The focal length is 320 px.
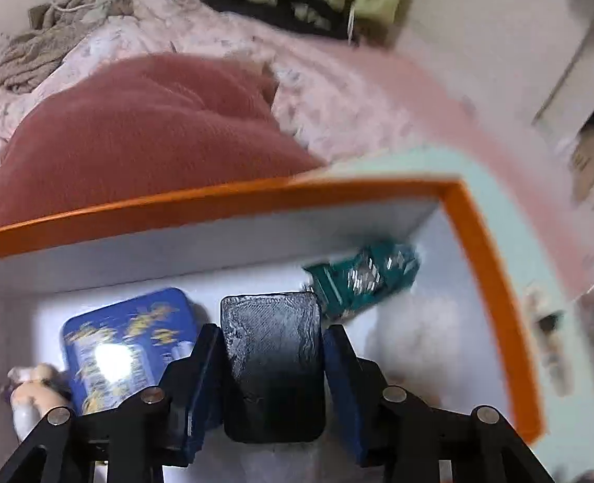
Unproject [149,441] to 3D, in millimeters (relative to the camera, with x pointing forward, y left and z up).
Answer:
(54, 31, -43)

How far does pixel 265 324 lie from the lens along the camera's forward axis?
4.45 inches

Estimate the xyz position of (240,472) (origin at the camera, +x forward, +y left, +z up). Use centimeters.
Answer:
(11.6, 2.4, -10.3)

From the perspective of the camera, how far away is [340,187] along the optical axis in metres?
0.123

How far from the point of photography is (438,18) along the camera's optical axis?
2.362ft

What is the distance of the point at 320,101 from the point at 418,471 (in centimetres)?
56.7

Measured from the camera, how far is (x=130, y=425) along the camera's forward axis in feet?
0.184

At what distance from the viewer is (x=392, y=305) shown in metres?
0.163

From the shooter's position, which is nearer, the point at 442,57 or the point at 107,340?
the point at 107,340

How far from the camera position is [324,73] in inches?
22.57

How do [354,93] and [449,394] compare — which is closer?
[449,394]

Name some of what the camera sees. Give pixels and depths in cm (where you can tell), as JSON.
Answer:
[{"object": "orange box", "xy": [188, 211]}, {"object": "black rounded slab", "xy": [272, 363], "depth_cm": 10.9}]

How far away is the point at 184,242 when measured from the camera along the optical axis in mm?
123

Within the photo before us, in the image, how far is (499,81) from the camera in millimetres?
663

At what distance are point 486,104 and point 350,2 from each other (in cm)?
47.1

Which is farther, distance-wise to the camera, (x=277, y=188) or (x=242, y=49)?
(x=242, y=49)

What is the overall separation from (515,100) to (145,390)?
93.6cm

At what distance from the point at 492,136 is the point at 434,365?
825 mm
